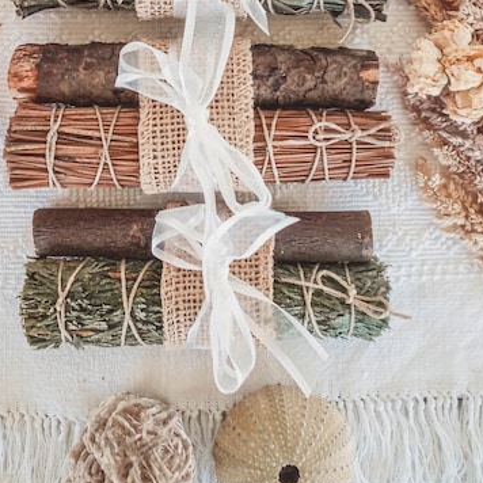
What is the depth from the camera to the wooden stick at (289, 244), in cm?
36.8
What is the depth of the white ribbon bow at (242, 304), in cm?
35.6
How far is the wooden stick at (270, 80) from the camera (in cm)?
35.9
